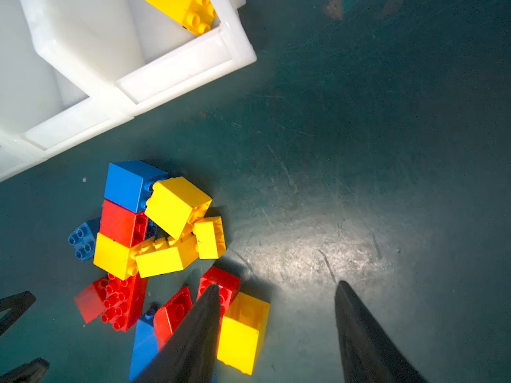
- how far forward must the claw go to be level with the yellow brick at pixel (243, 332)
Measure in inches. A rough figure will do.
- Approx. 2 in.
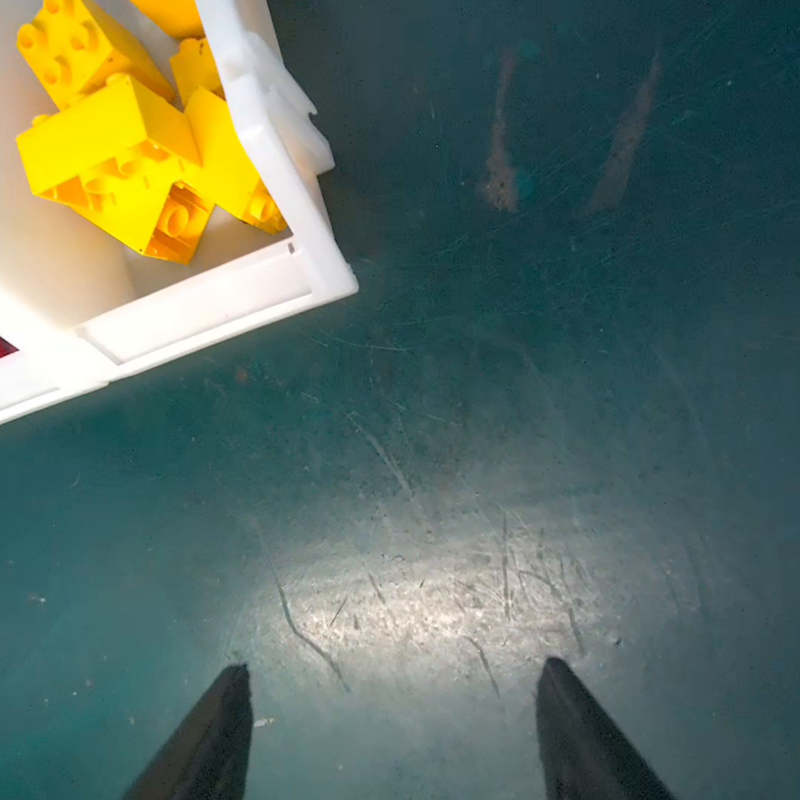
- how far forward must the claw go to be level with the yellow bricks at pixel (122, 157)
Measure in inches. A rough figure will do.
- Approx. 5 in.
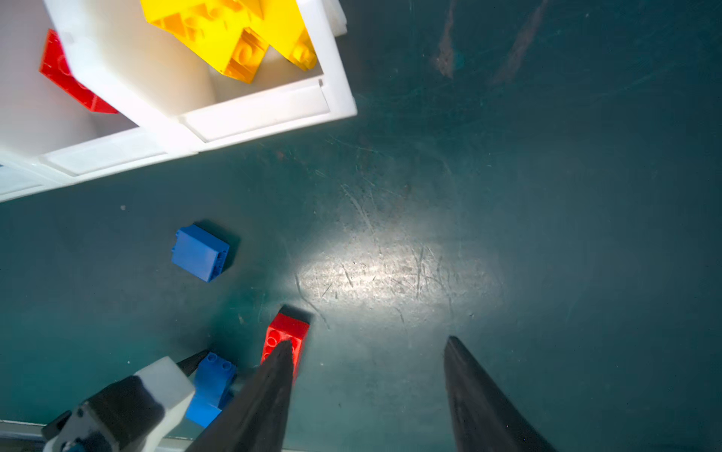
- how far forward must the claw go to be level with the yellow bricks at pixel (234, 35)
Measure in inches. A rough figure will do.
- Approx. 5 in.
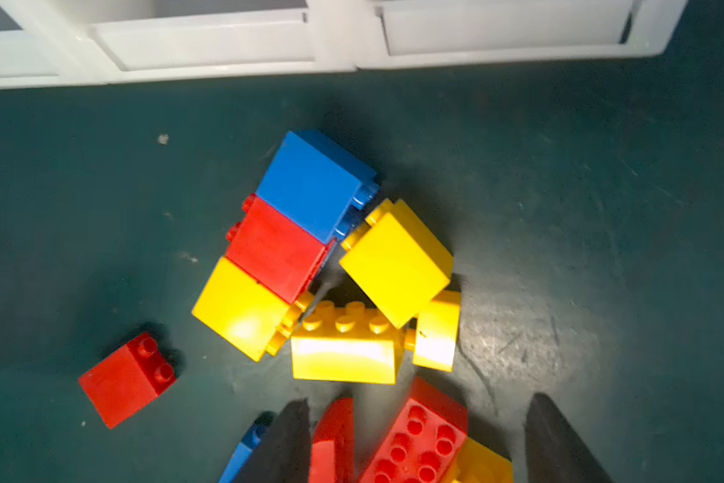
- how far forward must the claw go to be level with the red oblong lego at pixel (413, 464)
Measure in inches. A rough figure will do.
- Approx. 3 in.
